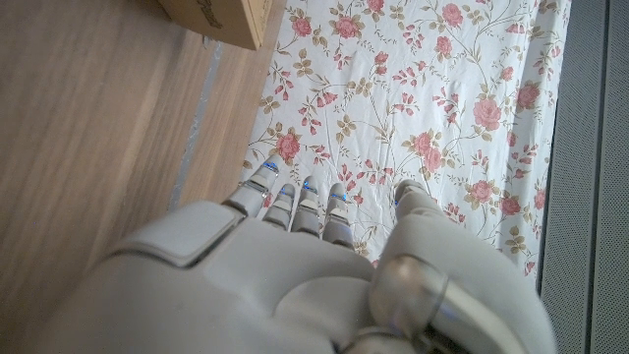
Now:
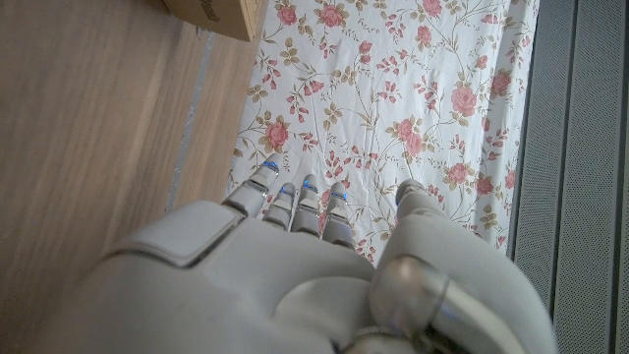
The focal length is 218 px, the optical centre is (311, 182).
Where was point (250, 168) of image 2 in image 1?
hidden
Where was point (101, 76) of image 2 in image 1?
[81, 87]
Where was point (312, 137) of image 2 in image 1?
[324, 149]
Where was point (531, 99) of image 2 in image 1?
[558, 113]
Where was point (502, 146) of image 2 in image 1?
[530, 162]
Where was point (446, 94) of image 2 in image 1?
[468, 107]
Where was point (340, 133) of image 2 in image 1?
[353, 146]
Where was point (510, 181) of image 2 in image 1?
[540, 201]
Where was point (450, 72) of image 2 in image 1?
[472, 84]
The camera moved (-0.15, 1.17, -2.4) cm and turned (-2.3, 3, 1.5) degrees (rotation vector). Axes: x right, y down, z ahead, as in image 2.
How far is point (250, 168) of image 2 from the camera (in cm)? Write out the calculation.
Match in image 1: hidden, so can't triangulate
Depth by eye ≈ 53.2 cm
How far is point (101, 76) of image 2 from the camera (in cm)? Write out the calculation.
Match in image 1: (81, 87)
Lens distortion: small, but non-square pixels can throw off triangulation
Depth by eye ≈ 12.6 cm
